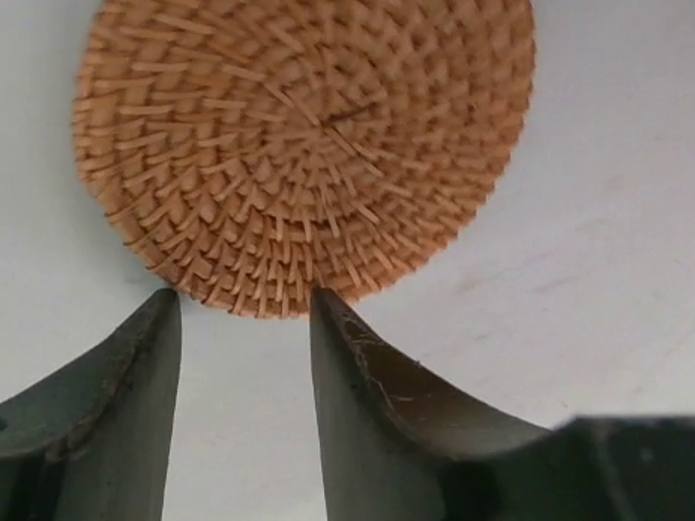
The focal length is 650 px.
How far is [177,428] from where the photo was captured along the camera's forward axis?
0.172 metres

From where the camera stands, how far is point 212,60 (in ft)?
0.387

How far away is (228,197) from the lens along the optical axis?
0.136 meters

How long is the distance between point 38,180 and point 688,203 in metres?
0.180

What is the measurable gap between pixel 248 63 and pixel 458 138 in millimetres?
54

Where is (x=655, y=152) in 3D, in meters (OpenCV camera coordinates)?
(0.082, -0.029, 0.185)

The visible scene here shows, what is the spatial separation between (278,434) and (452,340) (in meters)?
0.058

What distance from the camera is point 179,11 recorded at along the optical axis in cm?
11.1

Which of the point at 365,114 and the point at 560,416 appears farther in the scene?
the point at 560,416

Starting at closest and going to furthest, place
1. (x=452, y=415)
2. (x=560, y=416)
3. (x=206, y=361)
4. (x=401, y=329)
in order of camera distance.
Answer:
(x=452, y=415) < (x=206, y=361) < (x=401, y=329) < (x=560, y=416)

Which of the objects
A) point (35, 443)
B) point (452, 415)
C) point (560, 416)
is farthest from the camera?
point (560, 416)

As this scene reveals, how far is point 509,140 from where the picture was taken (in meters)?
0.160

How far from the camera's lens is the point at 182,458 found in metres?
0.179

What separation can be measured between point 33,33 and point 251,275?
0.069 meters

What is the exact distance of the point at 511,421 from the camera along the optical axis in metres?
0.082

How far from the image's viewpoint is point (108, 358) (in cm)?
9.5

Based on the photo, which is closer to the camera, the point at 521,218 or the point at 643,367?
the point at 521,218

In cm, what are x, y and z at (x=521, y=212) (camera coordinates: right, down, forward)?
(4.5, -1.3, 17.8)

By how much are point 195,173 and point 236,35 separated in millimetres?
29

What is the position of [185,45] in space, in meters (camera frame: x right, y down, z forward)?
(-0.030, -0.040, 0.114)

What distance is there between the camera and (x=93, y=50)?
109 mm

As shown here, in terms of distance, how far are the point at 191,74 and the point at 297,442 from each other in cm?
11.8
